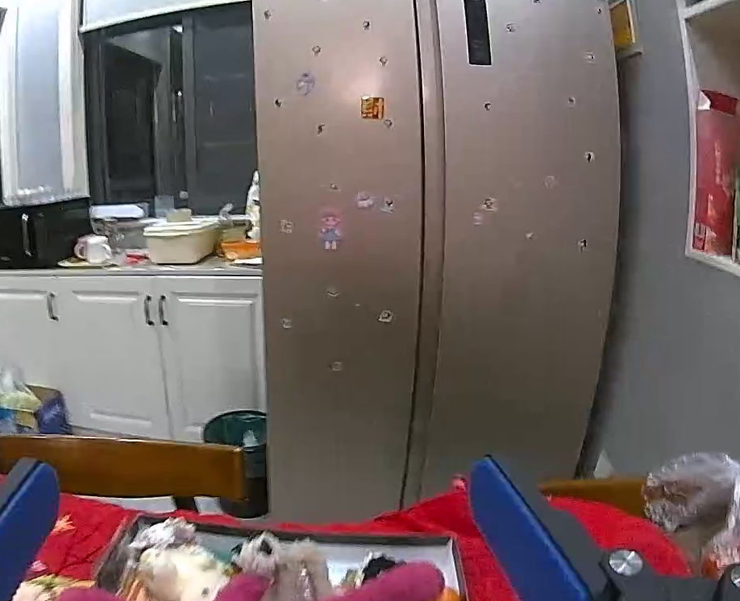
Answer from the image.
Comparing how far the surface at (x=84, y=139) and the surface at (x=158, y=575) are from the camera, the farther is the surface at (x=84, y=139).
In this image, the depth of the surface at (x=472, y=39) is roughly 1.03 meters.
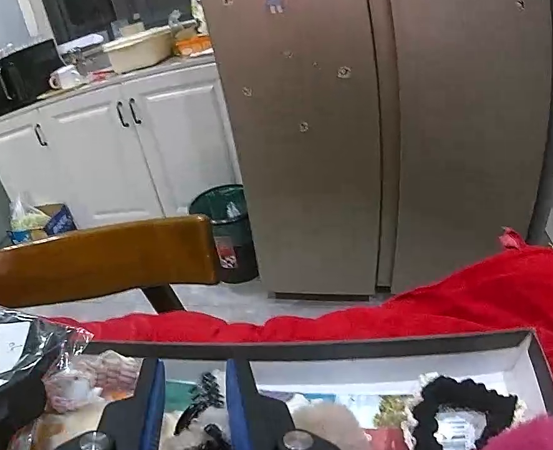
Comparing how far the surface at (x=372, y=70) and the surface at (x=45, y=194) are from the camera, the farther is the surface at (x=45, y=194).
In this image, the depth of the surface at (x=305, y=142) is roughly 0.98 meters.
